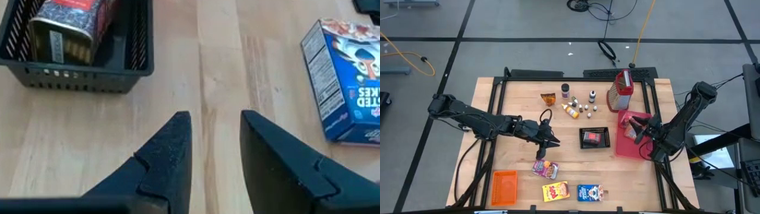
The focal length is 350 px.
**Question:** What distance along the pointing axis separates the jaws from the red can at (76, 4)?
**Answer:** 16 centimeters

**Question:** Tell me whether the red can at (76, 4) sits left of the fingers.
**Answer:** yep

